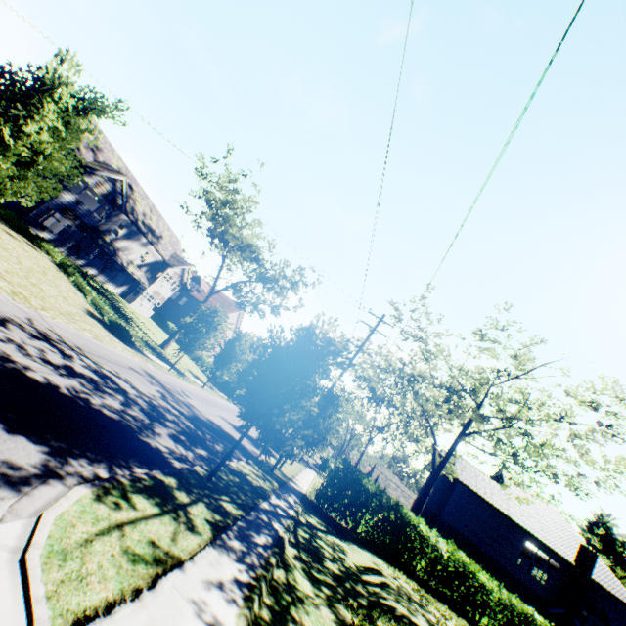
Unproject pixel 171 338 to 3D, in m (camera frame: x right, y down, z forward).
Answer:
(-14.25, 2.61, 31.56)

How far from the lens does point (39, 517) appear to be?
4.05 m

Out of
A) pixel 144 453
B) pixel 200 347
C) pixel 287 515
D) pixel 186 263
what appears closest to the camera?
pixel 144 453

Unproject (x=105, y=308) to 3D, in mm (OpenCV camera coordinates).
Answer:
(-15170, -321, 22844)

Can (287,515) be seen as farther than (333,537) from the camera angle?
No

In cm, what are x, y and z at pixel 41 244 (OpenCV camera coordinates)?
(-2062, -524, 2378)

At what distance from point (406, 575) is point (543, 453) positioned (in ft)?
33.0

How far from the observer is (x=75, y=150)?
25828mm

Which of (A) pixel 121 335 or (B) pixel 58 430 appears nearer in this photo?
(B) pixel 58 430

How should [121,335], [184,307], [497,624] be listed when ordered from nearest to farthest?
[497,624], [121,335], [184,307]

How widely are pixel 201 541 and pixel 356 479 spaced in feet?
49.0

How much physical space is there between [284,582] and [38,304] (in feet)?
47.1

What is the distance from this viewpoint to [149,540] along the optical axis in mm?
5125

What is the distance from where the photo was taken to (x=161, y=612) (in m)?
4.06

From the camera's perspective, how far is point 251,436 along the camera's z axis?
25.6 metres

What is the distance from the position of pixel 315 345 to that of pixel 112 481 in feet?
22.2

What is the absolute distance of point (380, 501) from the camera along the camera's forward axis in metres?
18.6

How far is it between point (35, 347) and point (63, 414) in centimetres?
358

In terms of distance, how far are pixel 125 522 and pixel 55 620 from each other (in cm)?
211

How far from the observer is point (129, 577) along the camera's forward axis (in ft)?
13.7

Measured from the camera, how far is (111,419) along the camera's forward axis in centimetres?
862

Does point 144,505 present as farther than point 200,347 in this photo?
No

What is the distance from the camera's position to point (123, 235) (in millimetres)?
33500
